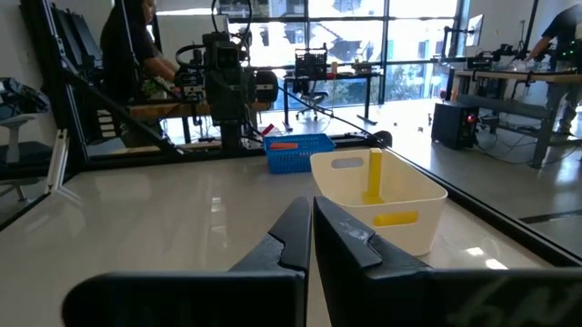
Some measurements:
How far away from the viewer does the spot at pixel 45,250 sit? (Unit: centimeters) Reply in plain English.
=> It's roughly 39.9 cm from the lens.
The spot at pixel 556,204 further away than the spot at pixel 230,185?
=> Yes.
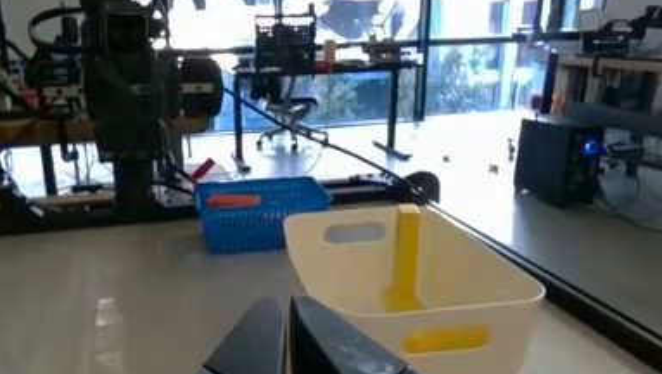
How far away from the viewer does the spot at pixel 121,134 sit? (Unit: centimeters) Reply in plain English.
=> It's roughly 66.9 cm from the lens.
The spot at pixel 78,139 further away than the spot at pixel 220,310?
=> Yes.
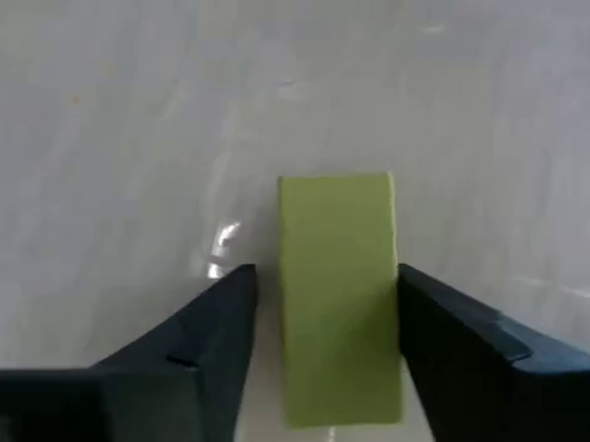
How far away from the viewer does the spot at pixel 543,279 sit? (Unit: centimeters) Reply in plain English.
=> It's roughly 10.5 cm from the lens.
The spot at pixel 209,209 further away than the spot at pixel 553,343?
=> Yes.
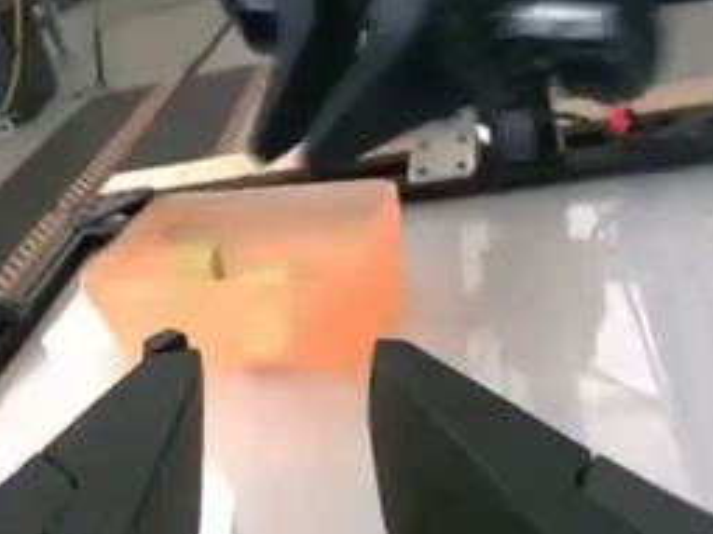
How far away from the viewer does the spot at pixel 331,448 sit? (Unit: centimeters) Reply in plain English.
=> It's roughly 49.7 cm from the lens.
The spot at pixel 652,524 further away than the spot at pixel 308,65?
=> No.
